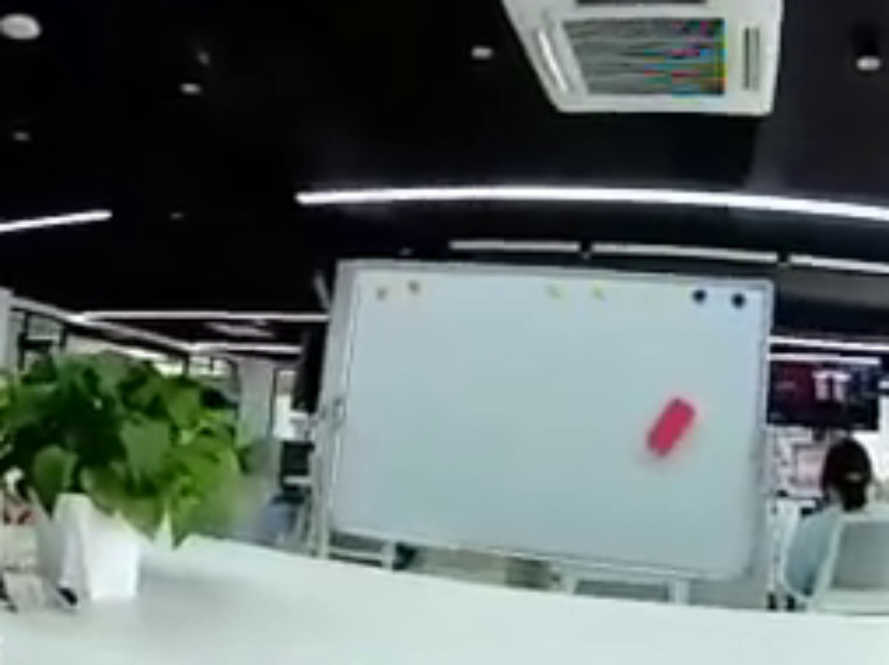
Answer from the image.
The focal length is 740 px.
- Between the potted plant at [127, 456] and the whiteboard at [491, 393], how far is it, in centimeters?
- 88.3 cm.
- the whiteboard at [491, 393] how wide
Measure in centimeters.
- 58.0 cm.
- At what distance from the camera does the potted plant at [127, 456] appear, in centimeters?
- 69.6 cm.
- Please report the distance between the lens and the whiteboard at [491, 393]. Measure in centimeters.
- 151.3 cm.
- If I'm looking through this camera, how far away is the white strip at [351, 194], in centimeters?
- 453.6 cm.
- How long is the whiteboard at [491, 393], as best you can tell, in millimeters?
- 924 mm.
